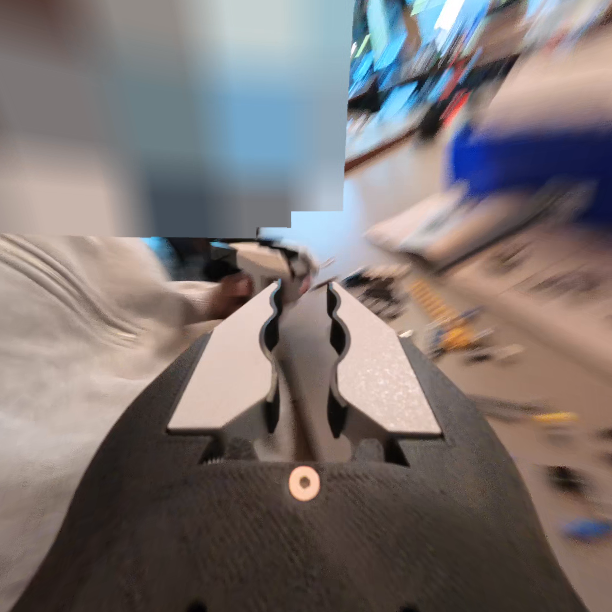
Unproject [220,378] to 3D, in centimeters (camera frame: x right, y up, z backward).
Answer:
(-2.5, -2.1, -7.6)

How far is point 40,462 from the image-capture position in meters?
0.11

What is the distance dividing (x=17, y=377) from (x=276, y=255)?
15.7 cm

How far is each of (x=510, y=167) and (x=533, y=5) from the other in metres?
4.17

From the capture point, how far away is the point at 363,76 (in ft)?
11.91

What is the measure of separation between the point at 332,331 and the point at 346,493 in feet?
0.21

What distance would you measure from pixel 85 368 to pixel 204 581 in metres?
0.17

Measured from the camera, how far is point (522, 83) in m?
0.27

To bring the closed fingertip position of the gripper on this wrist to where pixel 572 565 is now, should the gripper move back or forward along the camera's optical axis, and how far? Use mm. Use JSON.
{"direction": "back", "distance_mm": 31}

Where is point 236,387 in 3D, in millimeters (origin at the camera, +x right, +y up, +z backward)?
(-20, -23, -74)

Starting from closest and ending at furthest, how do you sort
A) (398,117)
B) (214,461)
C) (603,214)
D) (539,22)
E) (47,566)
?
(47,566)
(214,461)
(603,214)
(398,117)
(539,22)

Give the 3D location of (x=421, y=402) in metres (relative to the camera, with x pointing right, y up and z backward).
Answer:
(0.031, -0.026, -0.070)

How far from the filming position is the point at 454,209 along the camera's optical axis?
0.37 meters

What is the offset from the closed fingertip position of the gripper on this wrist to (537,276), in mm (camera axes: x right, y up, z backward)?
(224, 14, -96)

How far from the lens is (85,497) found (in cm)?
5.1

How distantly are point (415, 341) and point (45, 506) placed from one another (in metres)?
0.26

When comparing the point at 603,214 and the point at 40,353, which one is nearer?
the point at 40,353

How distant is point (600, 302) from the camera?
0.21m

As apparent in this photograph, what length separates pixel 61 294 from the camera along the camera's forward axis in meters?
0.17

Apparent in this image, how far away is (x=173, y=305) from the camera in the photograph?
0.25 m

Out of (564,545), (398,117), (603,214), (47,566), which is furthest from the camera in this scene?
(398,117)

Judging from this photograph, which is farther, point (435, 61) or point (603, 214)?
point (435, 61)

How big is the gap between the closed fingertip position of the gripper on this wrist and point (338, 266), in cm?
26.5

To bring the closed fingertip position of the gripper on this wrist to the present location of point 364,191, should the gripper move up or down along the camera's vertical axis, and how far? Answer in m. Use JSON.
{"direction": "up", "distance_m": 0.267}

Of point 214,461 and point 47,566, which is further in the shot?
point 214,461

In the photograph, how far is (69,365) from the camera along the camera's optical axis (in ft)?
0.51

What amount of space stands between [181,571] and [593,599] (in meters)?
0.18
